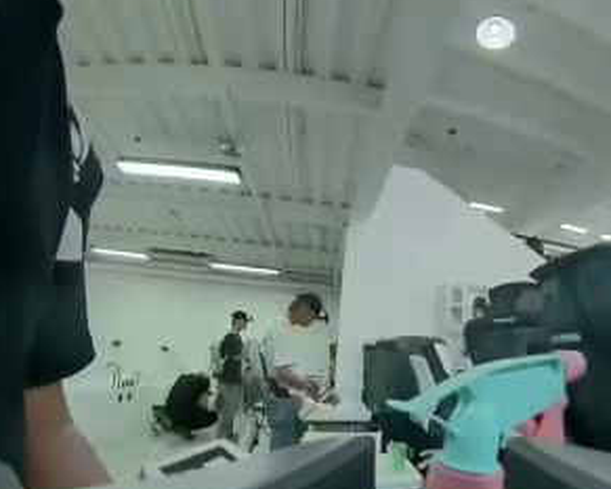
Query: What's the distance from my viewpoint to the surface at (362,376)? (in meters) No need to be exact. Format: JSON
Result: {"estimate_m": 2.9}
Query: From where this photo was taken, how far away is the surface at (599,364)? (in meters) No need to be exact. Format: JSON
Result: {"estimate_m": 0.4}
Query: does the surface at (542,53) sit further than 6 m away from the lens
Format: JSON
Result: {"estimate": false}
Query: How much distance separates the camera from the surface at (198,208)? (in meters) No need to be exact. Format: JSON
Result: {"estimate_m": 4.4}
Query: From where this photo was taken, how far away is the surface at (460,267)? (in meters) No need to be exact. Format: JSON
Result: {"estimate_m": 3.7}
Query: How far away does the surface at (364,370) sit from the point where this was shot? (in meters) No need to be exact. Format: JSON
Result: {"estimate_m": 2.7}
